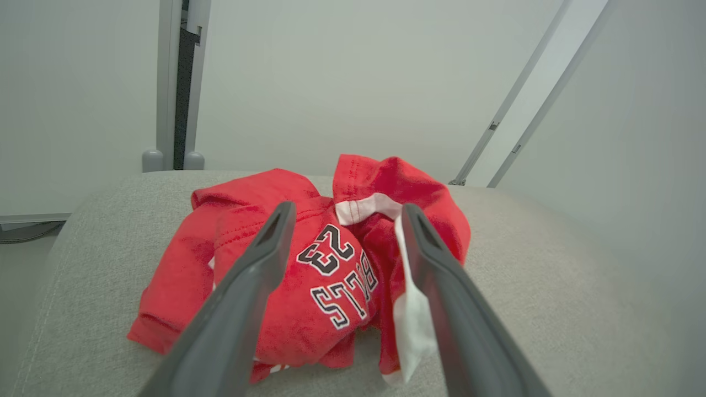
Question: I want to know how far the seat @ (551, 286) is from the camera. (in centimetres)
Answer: 41.2 cm

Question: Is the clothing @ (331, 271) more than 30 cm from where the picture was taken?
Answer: nope

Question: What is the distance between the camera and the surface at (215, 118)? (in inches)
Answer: 23.3 in

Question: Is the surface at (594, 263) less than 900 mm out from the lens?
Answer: yep

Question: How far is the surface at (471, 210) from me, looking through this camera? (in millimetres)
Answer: 535 mm

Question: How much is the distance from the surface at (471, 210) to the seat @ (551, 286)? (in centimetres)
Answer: 18.3 cm

